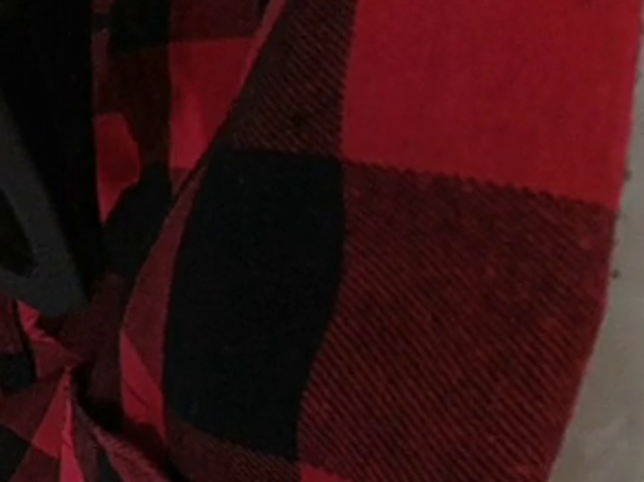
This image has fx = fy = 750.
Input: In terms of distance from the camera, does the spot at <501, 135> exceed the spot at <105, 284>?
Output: nope
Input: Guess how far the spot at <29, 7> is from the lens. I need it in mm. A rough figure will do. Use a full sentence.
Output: Seen from the camera, the spot at <29, 7> lies at a depth of 137 millimetres.
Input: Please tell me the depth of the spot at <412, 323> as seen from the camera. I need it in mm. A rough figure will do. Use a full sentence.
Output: Measured from the camera, the spot at <412, 323> is 79 millimetres away.
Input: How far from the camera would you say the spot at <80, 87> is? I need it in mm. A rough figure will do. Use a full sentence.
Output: From where the picture was taken, the spot at <80, 87> is about 158 millimetres away.
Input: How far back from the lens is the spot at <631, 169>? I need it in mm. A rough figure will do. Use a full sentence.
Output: The depth of the spot at <631, 169> is 169 millimetres.
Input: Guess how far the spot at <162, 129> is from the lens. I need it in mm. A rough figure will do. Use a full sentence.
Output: From the lens, the spot at <162, 129> is about 239 millimetres away.
